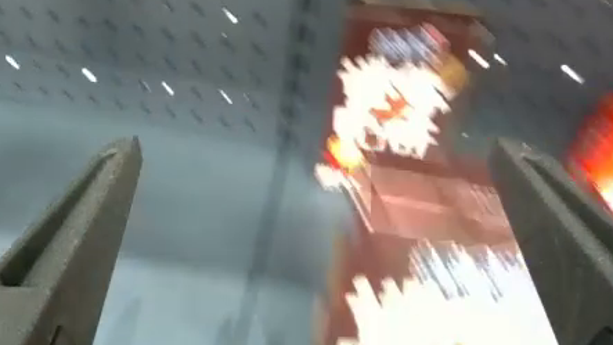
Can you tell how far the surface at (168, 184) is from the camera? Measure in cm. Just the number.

36.1

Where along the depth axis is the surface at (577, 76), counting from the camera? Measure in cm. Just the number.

35.6

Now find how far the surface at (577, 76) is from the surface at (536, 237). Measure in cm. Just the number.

31.2

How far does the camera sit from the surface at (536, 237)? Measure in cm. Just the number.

10.2

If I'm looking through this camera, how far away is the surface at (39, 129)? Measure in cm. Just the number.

38.8

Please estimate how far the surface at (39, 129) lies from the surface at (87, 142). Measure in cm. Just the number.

4.7

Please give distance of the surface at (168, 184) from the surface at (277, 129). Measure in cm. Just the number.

10.5

